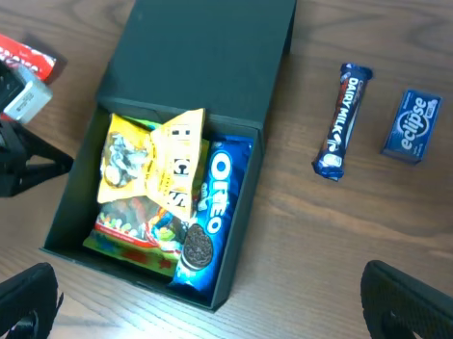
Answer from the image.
If the fingertips moved straight toward the Oreo pack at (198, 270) and could travel 11 cm, would they fall short of it? (Y/N)
Y
The blue Eclipse box at (407, 141) is where the Oreo pack has to end up. Which way does it move, left or right?
Right
In terms of the image's left and right, which way does the blue Eclipse box at (407, 141) go to reach the lid?
Left
To land on the blue Eclipse box at (407, 141), should the lid move up or down on screen?
Down
